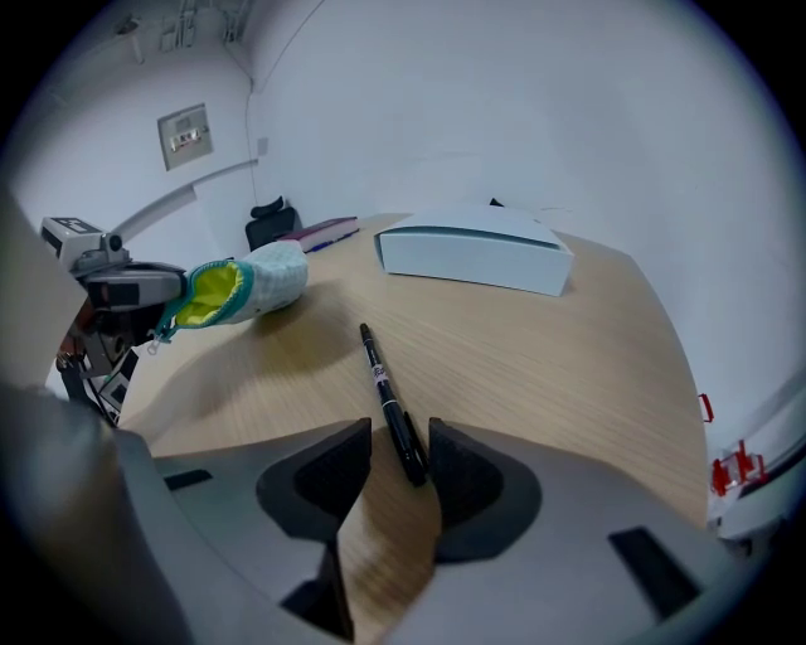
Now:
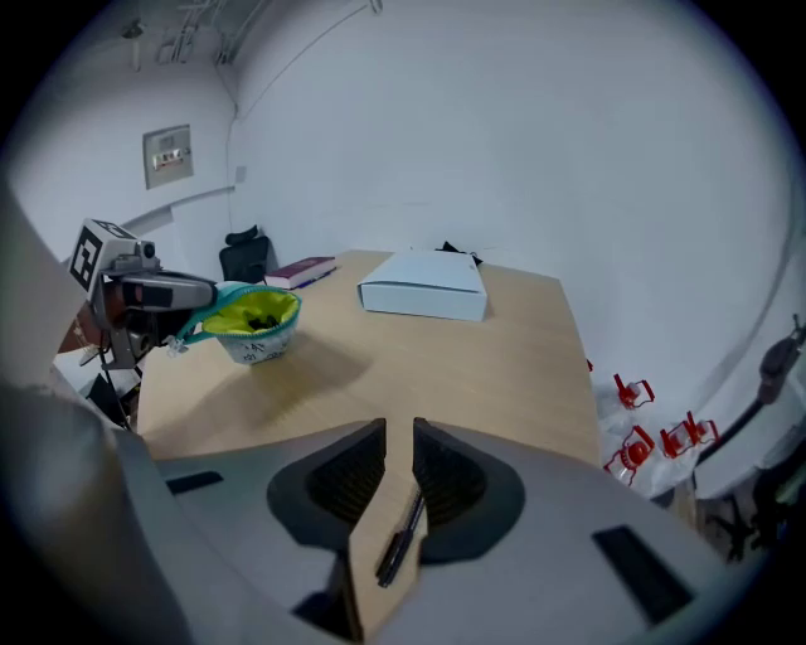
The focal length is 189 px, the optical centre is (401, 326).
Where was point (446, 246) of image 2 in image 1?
[494, 202]
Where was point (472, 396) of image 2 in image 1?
[563, 432]
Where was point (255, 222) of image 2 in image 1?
[280, 193]
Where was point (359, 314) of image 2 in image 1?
[379, 279]
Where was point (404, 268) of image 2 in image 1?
[444, 217]
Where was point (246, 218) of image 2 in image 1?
[271, 190]
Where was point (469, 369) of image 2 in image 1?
[554, 377]
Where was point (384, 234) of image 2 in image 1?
[417, 193]
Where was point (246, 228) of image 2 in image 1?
[271, 200]
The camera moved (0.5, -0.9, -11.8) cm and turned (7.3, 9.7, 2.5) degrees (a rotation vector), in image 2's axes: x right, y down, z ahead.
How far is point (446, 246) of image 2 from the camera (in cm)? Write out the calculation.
Match in image 1: (494, 202)
Lens distortion: too large to triangulate
Depth ≈ 72.4 cm
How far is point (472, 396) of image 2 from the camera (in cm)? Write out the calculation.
Match in image 1: (563, 432)
Lens distortion: too large to triangulate
Depth ≈ 21.6 cm
